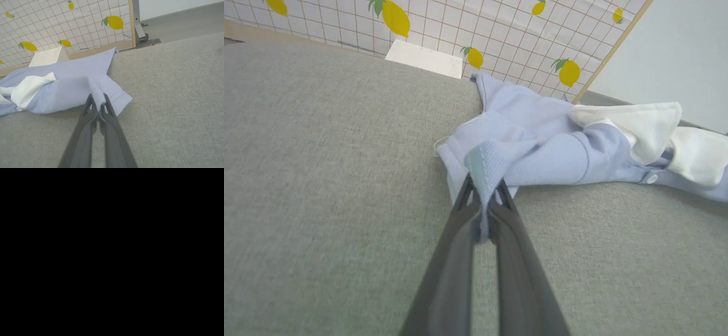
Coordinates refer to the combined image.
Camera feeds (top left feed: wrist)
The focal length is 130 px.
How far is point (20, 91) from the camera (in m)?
0.253
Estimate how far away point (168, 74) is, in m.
0.237
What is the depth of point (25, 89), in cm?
25.0
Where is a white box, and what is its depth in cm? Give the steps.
Pixel: (48, 57)
Opposite edges: (30, 61), (66, 52)
Apparent span = √((66 − 30)² + (61 − 52)²) = 37 px
Real span ≈ 22.8 cm
Distance from the camera = focal length × real span / apparent span = 130 × 22.8 / 37 = 80.1 cm
